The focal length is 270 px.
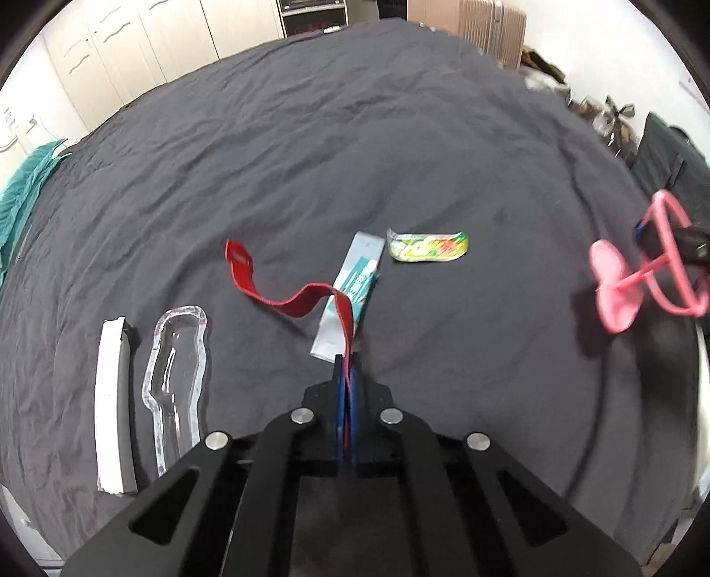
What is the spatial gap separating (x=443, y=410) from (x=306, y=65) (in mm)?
575

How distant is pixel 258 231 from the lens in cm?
18.0

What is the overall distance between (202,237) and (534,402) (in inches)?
9.69

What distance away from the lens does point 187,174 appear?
231mm

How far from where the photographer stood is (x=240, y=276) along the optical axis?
16.0 centimetres

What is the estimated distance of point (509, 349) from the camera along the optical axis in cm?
12.9

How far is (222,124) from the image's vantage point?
0.930 ft

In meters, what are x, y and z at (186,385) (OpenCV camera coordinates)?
(-0.099, 0.052, 0.136)

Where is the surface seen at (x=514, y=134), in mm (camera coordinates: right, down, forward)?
(172, -172, 211)

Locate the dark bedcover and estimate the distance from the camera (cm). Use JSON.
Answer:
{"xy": [355, 147], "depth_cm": 21.5}

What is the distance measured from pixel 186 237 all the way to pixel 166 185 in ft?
0.363

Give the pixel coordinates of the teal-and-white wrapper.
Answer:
[351, 293]

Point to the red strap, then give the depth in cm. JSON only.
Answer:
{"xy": [299, 304], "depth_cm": 14.1}

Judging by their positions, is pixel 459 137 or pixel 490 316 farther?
pixel 459 137

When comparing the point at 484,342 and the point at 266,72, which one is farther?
the point at 266,72

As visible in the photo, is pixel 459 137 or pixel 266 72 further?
pixel 266 72

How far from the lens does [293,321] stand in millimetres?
149

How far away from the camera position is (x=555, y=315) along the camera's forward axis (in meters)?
0.132

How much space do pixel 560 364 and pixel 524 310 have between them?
39mm

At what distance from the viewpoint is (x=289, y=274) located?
163mm
